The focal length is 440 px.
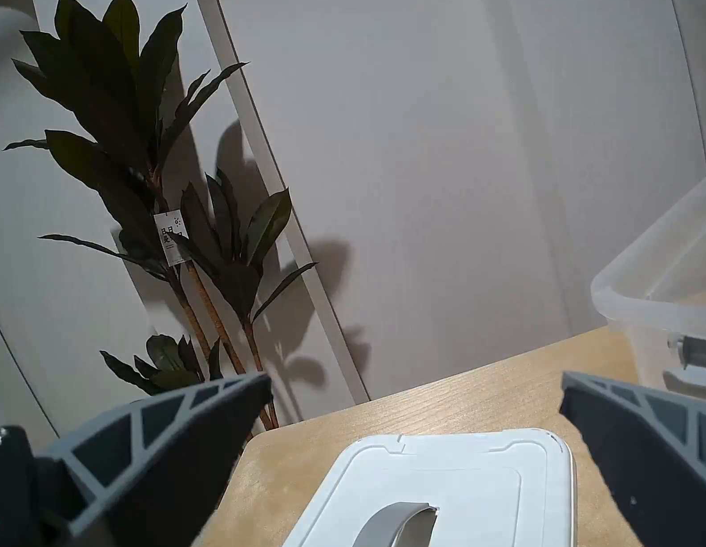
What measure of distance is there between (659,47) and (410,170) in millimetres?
837

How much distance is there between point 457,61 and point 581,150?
47.5 centimetres

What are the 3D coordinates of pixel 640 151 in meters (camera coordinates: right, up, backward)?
(0.843, 0.362, -1.129)

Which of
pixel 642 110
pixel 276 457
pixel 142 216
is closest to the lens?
pixel 276 457

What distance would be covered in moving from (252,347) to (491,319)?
80.3 cm

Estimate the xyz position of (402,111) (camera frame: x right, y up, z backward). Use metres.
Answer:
(0.146, 0.511, -1.333)

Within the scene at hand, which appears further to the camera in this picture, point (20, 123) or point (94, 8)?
point (20, 123)

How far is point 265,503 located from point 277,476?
3.3cm

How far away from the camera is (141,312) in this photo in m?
1.581

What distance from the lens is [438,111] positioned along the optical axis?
1.321 meters

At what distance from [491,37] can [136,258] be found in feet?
3.942

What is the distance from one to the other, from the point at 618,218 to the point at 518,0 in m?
0.700

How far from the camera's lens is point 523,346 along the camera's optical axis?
4.924ft

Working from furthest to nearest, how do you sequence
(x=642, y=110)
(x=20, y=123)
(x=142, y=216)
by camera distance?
(x=20, y=123)
(x=642, y=110)
(x=142, y=216)

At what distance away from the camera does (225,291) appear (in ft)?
3.762

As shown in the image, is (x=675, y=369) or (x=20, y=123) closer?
(x=675, y=369)

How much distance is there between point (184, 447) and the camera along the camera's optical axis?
7.9cm

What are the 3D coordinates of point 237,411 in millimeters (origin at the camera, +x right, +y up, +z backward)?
(-25, -30, -95)

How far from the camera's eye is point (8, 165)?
148.3cm

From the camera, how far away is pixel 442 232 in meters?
1.423

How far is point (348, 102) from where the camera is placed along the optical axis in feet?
4.410

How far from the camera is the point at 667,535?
0.063 m

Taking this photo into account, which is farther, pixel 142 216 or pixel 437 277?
pixel 437 277
